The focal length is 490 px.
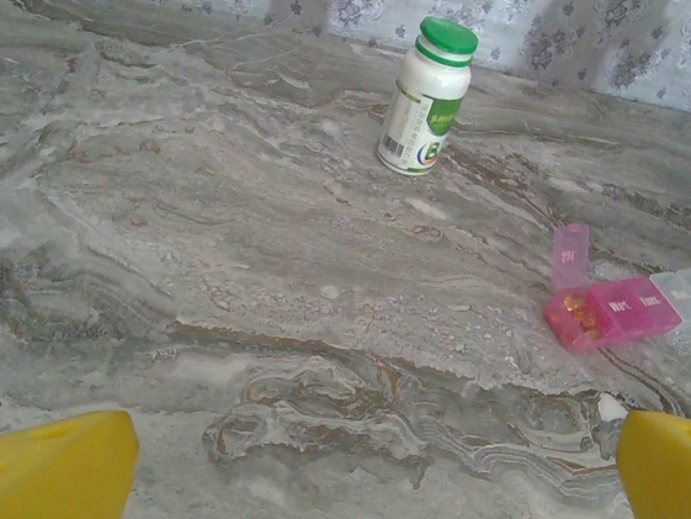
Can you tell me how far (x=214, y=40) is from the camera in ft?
1.51

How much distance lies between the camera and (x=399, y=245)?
32.7 centimetres

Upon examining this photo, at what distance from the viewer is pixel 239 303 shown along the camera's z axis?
270 mm

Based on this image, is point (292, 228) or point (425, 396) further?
point (292, 228)

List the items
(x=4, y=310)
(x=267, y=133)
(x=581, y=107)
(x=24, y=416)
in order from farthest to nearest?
(x=581, y=107) > (x=267, y=133) > (x=4, y=310) > (x=24, y=416)

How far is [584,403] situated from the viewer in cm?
27.3

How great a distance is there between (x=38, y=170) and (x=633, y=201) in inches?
18.59

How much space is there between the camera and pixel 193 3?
507mm

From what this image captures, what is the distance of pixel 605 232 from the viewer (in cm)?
39.0

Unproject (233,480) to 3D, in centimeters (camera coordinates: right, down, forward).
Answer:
(-4.8, 9.5, 21.0)

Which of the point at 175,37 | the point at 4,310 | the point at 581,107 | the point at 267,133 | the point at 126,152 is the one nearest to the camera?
the point at 4,310

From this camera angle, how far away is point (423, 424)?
24.5 centimetres

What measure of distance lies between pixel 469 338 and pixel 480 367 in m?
0.02

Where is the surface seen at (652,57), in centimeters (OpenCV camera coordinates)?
(36.8, -24.3, 55.6)

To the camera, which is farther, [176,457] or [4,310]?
[4,310]

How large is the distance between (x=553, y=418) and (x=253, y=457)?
0.535 feet

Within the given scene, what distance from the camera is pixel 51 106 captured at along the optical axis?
1.136 feet

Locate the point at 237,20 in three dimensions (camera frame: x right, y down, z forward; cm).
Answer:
(-11.1, -24.5, 49.6)

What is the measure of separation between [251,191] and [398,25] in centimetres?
31.2

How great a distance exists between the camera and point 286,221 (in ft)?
1.05

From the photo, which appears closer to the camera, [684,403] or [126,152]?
[684,403]

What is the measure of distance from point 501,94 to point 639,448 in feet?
1.64

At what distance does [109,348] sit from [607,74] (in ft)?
2.00
